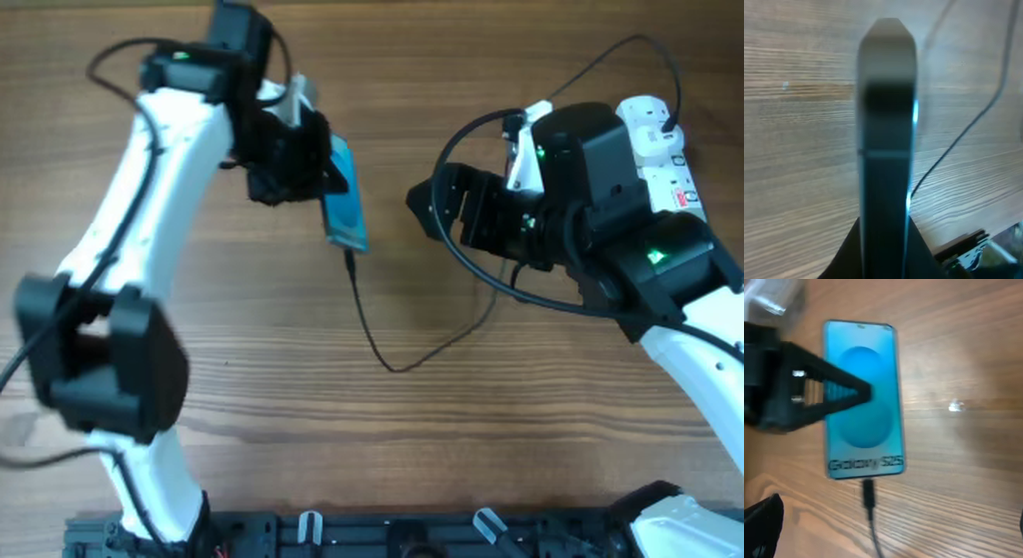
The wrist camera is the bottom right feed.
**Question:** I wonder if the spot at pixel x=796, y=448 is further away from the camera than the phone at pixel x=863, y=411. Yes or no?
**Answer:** Yes.

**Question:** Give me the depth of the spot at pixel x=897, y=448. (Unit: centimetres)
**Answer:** 23 centimetres.

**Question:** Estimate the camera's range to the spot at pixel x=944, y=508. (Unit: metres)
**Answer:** 0.35 metres.

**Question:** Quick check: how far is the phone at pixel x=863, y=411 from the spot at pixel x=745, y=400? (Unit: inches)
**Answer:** 4 inches.

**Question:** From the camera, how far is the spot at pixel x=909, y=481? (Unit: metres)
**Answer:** 0.40 metres.

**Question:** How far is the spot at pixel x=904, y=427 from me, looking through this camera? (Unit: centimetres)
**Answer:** 41 centimetres.

